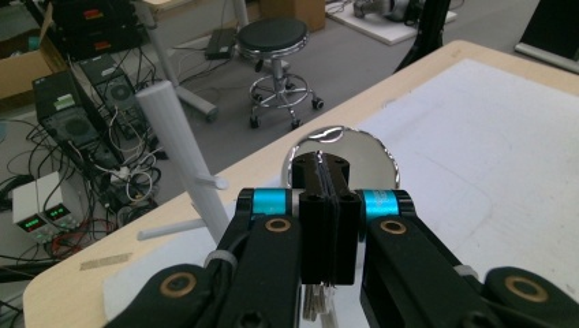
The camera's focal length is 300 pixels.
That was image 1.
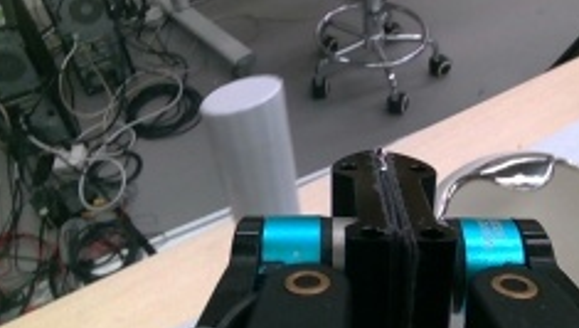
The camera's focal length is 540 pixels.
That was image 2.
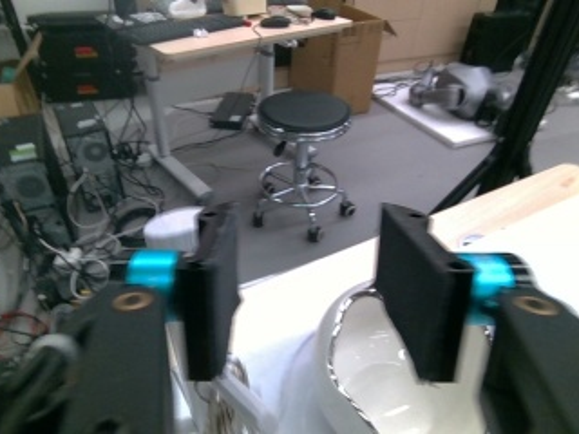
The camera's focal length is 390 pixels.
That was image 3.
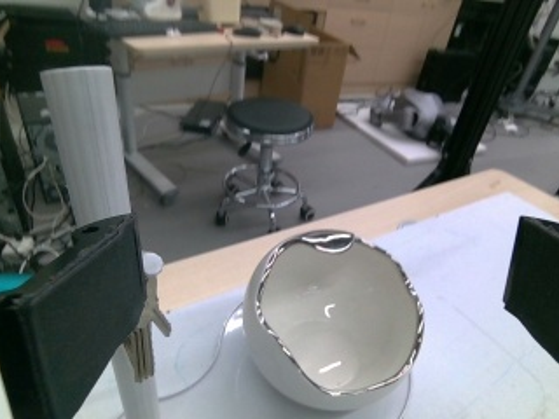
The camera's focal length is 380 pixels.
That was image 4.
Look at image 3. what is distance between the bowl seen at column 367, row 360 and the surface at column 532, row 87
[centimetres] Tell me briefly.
Approximately 127.8 cm.
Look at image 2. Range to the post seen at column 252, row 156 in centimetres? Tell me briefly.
Roughly 13.1 cm.
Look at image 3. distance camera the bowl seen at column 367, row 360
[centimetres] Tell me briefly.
Around 33.5 cm.
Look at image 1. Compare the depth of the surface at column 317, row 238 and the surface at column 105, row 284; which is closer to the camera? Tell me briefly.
Going with the surface at column 317, row 238.
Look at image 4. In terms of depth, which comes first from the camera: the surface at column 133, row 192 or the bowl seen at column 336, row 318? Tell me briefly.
The bowl seen at column 336, row 318, by the look of it.
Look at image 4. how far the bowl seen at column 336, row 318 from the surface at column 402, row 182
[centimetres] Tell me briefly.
Around 182.2 cm, point to point.
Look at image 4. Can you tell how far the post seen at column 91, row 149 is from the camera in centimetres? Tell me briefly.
About 12.3 cm.
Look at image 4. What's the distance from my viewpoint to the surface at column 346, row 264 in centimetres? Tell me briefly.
Roughly 32.4 cm from the viewpoint.
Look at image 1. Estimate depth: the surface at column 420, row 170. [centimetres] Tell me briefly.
The depth is 44.4 cm.
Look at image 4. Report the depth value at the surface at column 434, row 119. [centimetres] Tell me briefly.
Around 229.4 cm.
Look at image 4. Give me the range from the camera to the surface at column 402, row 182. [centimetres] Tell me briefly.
Approximately 203.4 cm.
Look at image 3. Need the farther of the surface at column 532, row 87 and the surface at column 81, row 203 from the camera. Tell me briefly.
The surface at column 81, row 203 lies farther out.
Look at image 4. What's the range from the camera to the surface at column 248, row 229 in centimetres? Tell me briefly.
155.1 cm, roughly.
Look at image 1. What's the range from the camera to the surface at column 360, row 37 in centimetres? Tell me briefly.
The surface at column 360, row 37 sits about 223.5 cm away.
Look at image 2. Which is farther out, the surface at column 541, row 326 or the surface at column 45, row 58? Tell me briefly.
The surface at column 45, row 58, it's more distant.
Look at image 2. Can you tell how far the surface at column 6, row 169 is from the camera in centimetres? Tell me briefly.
147.5 cm.
